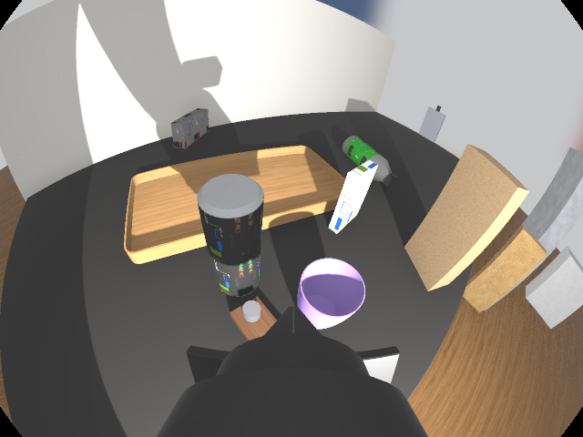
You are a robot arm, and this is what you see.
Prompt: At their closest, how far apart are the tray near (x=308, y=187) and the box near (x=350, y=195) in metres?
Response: 0.011

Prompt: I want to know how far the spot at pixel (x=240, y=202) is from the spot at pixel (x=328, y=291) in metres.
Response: 0.155

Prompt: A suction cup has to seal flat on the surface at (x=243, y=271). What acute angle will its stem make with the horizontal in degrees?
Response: 0

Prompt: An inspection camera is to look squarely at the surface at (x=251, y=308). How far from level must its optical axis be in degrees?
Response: 90

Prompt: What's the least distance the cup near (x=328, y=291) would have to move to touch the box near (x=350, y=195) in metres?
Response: 0.102

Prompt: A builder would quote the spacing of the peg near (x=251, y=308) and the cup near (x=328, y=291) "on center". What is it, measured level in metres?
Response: 0.075

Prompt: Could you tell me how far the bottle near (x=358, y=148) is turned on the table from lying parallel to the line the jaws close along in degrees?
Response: 69

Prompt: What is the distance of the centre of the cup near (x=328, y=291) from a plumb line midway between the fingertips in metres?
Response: 0.058

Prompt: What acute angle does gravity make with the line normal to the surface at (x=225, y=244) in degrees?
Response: 90

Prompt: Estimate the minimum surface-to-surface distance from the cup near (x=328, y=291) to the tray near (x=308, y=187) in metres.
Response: 0.114

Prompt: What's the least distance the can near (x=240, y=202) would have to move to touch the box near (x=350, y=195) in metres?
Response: 0.134

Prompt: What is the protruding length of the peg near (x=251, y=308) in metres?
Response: 0.017

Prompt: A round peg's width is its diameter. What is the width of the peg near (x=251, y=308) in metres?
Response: 0.018

